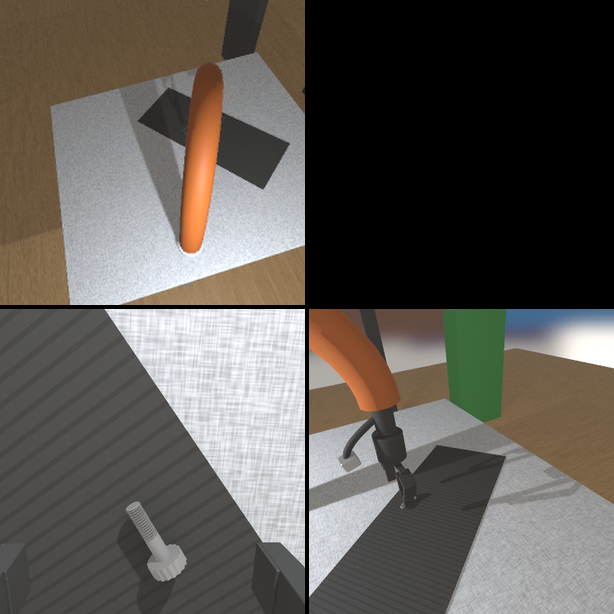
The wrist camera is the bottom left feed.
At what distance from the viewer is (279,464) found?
7.60 inches

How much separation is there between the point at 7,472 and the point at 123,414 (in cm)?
8.2

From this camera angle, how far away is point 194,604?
210mm

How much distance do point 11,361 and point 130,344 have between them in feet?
0.228

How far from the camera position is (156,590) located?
206 millimetres

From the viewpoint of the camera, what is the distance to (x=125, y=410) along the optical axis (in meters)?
0.176

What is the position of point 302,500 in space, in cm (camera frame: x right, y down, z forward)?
(9.9, 2.6, 20.0)

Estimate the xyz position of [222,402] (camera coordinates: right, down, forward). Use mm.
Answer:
(43, -36, 181)

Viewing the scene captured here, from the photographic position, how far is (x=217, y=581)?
0.207 meters

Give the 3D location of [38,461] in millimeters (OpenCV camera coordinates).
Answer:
(-71, 0, 179)

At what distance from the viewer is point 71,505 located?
187mm

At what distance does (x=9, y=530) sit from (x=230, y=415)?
0.159m

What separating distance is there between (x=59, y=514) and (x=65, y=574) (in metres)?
0.044

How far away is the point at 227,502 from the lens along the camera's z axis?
0.636ft

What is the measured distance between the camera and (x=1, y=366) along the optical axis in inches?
6.50

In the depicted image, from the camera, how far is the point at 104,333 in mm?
165
